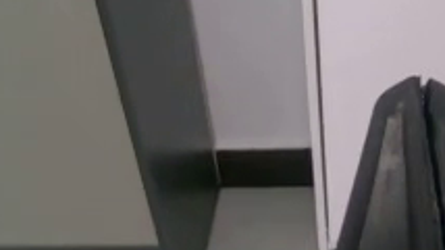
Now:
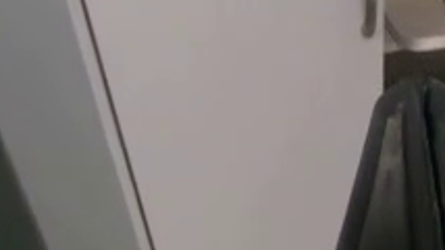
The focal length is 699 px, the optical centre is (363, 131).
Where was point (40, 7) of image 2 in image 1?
out of view
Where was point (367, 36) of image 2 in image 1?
out of view
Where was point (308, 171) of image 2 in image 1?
out of view
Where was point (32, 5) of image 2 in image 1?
out of view
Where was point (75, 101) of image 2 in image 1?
out of view
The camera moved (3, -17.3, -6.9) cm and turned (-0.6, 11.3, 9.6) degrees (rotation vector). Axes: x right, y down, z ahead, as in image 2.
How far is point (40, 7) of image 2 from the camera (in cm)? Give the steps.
Match in image 1: out of view, so can't triangulate
Estimated depth ≈ 75.2 cm
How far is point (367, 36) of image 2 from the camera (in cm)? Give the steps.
Match in image 1: out of view, so can't triangulate
Estimated depth ≈ 57.6 cm
